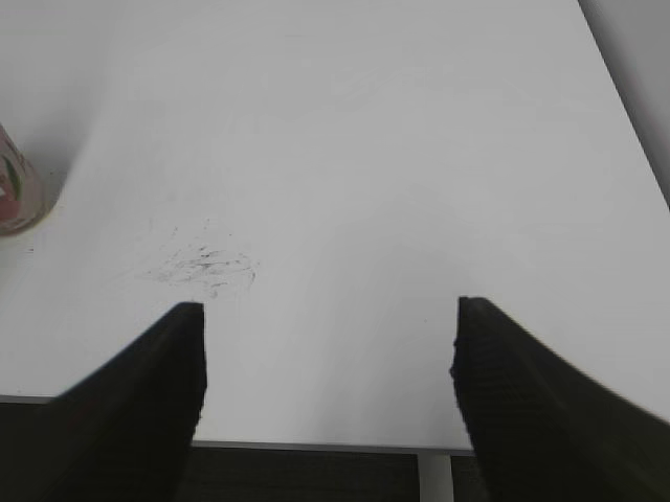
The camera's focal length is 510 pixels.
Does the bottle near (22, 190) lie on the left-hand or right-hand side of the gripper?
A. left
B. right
A

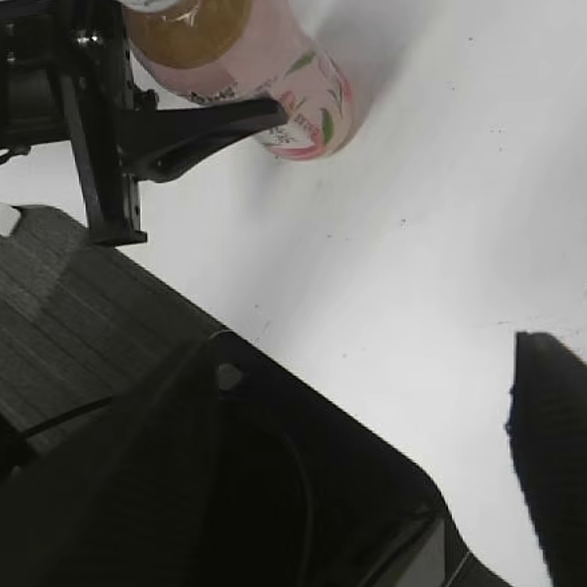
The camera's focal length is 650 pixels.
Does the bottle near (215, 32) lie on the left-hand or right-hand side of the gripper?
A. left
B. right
A

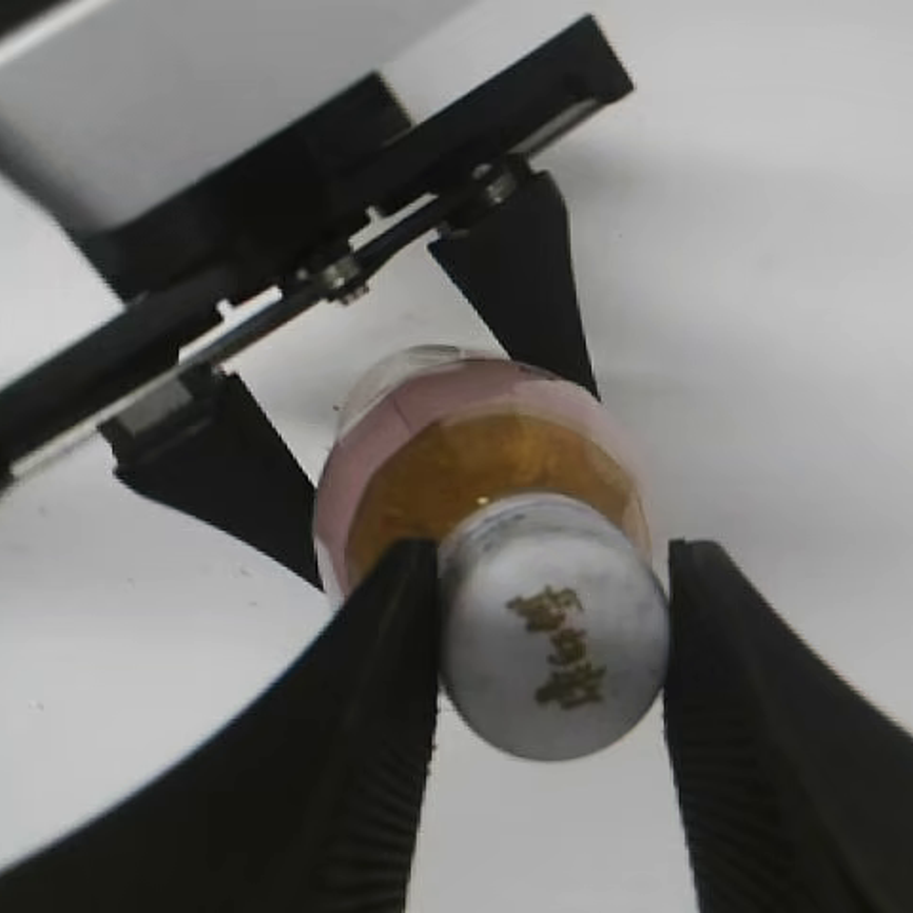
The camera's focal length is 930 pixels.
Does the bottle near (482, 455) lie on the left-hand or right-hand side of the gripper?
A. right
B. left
B

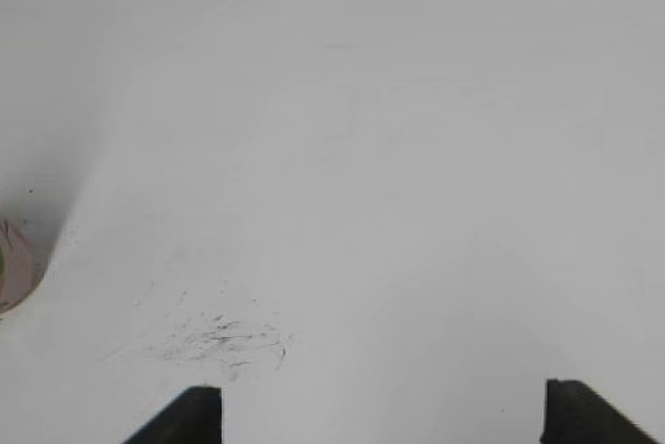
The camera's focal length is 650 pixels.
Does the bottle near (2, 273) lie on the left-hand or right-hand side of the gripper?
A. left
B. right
A

